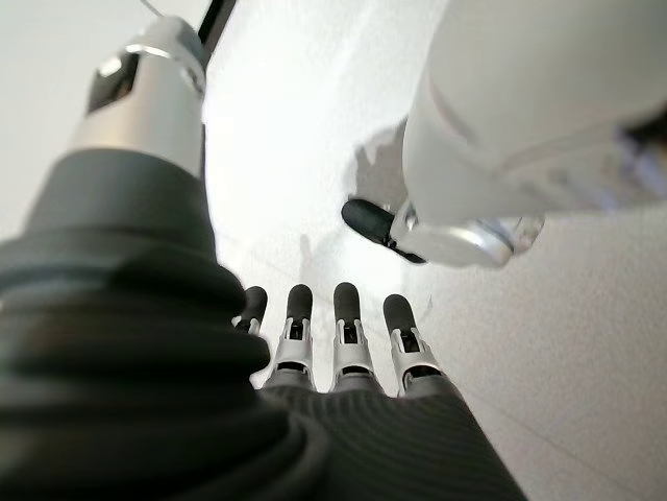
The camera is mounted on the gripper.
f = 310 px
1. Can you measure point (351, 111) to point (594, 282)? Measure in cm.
55.2 centimeters
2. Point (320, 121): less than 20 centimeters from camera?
nope
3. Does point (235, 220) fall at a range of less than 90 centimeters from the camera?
yep
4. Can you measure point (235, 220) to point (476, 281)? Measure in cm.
49.7 centimeters
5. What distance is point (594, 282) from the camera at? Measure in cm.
56.4 centimeters
